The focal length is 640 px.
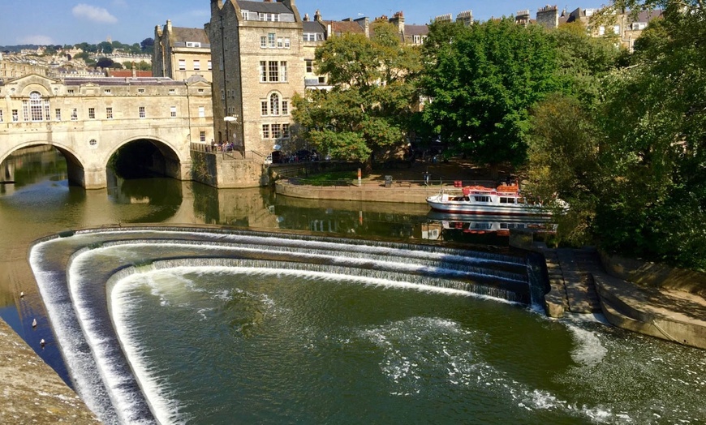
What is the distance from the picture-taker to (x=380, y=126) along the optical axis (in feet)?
169

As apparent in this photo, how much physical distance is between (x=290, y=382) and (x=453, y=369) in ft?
17.0

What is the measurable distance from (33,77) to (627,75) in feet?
165

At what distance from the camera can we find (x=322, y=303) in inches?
1029

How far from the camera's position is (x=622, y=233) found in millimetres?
25703

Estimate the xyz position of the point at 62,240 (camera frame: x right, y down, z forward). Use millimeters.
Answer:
(-16661, 1603, 36688)

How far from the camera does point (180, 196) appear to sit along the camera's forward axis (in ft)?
183

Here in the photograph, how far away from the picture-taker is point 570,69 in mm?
51969

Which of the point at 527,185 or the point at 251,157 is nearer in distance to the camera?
the point at 527,185

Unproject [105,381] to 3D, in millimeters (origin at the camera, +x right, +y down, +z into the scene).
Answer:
(-7305, 5002, 18938)

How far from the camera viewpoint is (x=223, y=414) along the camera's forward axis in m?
17.9

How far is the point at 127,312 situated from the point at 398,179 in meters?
32.5

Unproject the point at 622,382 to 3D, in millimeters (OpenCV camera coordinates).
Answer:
(8187, 5158, 19438)

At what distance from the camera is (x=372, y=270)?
96.3 feet

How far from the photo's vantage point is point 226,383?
64.5ft

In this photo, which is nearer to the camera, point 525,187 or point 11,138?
point 525,187

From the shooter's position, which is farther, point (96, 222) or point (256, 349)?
point (96, 222)

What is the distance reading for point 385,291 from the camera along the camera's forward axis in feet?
90.4

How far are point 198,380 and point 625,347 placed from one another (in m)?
14.1

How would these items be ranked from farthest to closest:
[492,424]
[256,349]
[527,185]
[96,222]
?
[96,222]
[527,185]
[256,349]
[492,424]

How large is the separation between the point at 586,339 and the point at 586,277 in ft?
16.7

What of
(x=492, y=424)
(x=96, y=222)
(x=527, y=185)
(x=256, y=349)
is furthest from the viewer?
(x=96, y=222)

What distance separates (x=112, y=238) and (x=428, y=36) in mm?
34617
